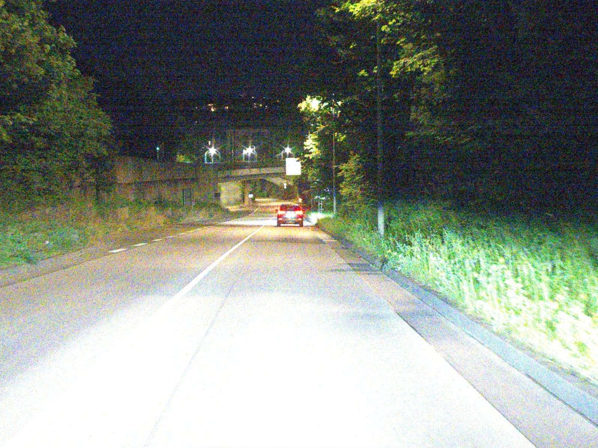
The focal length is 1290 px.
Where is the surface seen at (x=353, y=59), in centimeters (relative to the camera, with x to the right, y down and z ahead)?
(215, -651, 5126)

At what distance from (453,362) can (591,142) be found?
12454mm

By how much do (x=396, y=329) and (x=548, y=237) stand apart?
7.04m

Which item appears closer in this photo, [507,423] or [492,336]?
[507,423]

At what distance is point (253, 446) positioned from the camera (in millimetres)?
8091

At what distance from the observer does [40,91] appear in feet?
110

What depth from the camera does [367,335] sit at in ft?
48.3

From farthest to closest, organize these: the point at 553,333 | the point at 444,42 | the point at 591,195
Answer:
the point at 444,42, the point at 591,195, the point at 553,333

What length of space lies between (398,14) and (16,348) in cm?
2341

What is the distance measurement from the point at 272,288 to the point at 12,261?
592cm

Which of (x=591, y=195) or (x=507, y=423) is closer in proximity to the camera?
(x=507, y=423)

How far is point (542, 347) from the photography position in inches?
450

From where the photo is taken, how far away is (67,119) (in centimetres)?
4107

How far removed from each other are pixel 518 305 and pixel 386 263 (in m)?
16.2

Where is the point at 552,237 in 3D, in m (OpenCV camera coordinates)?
(4.14, 0.21, 21.01)

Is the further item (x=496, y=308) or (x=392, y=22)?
(x=392, y=22)

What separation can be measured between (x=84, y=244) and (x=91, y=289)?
43.7 feet

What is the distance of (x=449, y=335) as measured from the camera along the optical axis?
579 inches

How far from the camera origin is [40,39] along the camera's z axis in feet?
94.0

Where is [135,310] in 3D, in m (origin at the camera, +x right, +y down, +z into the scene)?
(-2.25, 1.18, 17.76)

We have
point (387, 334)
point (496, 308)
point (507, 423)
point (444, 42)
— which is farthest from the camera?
point (444, 42)

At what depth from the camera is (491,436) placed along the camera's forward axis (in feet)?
27.9

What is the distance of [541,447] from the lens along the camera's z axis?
8157mm
